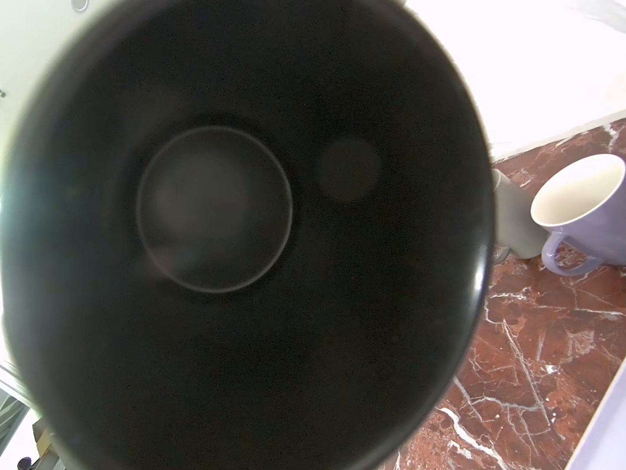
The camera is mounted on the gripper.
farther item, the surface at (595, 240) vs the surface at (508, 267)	the surface at (508, 267)
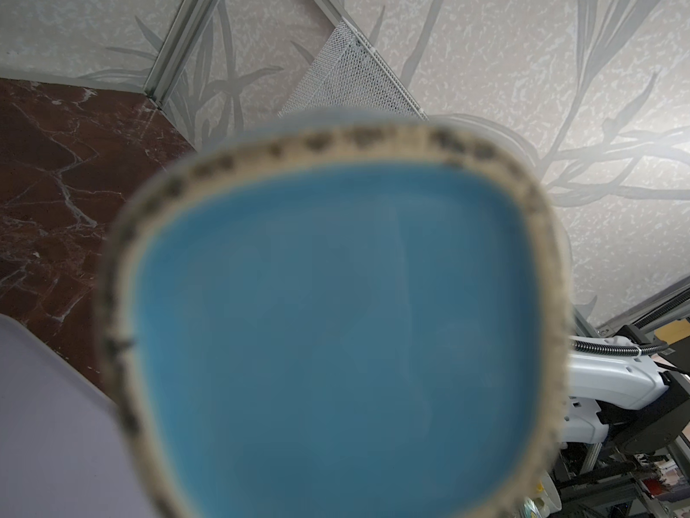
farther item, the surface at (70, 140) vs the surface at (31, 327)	the surface at (70, 140)
